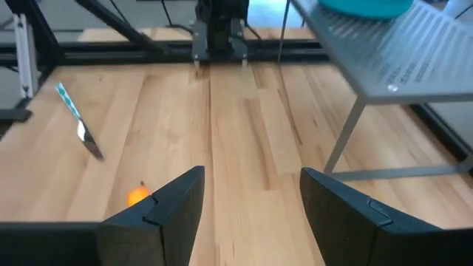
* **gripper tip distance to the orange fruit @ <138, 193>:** 23.9 centimetres
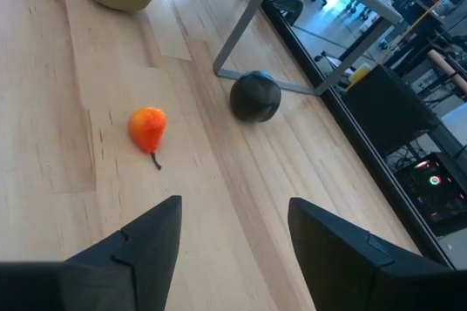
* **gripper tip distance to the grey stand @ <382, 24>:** 41.3 centimetres
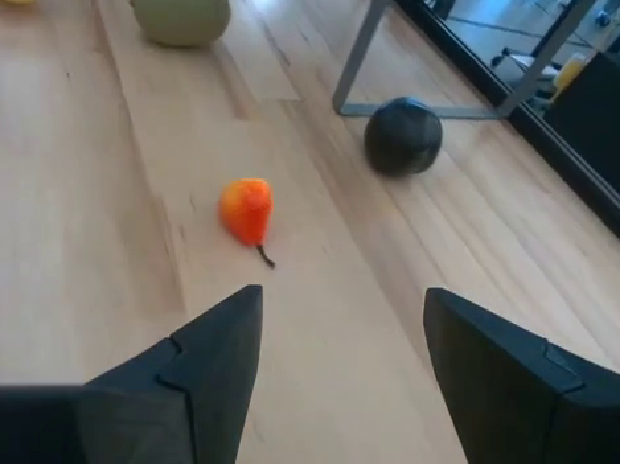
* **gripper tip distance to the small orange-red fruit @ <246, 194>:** 12.9 centimetres
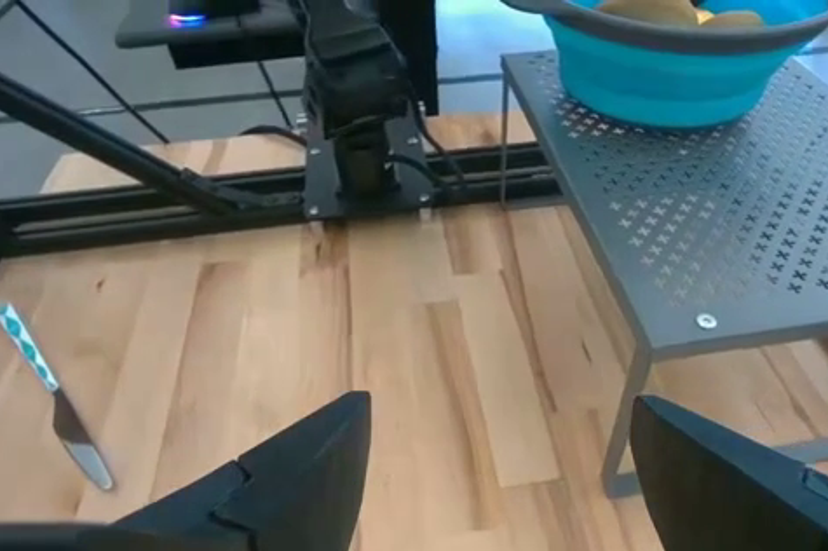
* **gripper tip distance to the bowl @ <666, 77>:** 29.1 centimetres
